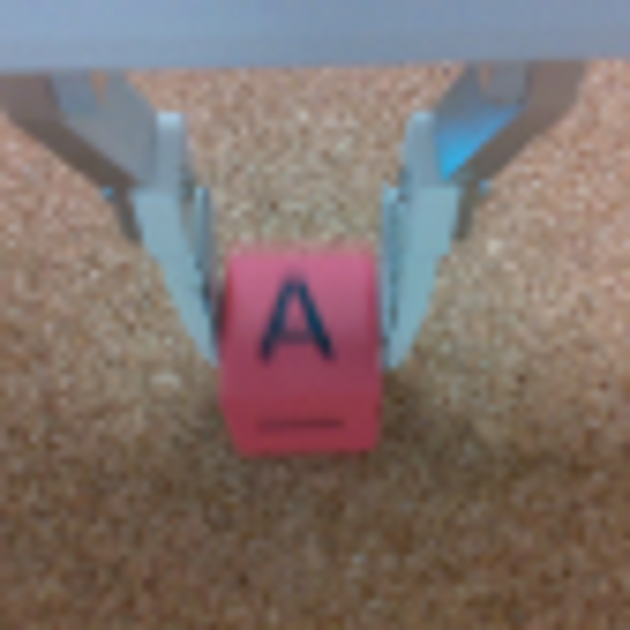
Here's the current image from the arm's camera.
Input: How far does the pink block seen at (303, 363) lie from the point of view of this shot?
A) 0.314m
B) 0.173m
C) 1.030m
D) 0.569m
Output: B) 0.173m
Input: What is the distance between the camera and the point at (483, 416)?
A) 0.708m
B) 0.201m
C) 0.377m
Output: B) 0.201m
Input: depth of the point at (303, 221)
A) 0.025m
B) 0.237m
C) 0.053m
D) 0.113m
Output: B) 0.237m
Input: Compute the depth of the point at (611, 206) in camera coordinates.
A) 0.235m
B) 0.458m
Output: A) 0.235m
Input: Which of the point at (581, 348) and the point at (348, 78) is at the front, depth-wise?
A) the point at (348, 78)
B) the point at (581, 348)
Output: B) the point at (581, 348)
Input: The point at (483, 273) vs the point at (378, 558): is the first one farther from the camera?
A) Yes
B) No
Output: A) Yes
